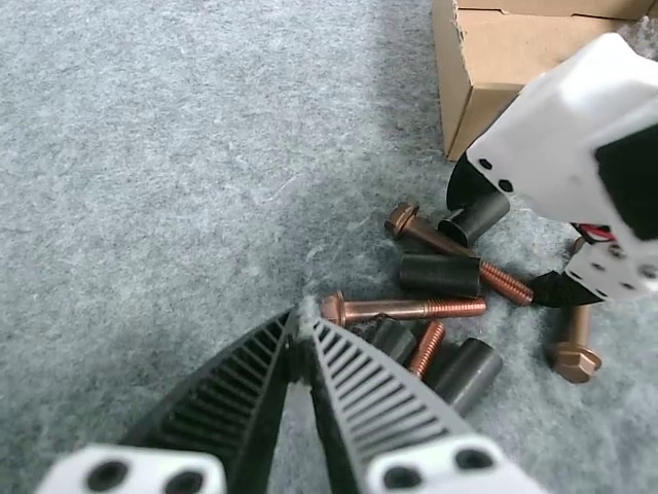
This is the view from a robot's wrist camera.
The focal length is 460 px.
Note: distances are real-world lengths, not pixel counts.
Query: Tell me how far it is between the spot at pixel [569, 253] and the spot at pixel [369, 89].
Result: 0.152 metres
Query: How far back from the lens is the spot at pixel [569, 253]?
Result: 0.228 metres
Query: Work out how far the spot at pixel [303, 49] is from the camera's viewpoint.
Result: 0.312 metres
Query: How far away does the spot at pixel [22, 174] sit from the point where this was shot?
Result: 0.248 metres
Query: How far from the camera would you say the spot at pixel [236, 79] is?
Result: 0.294 metres
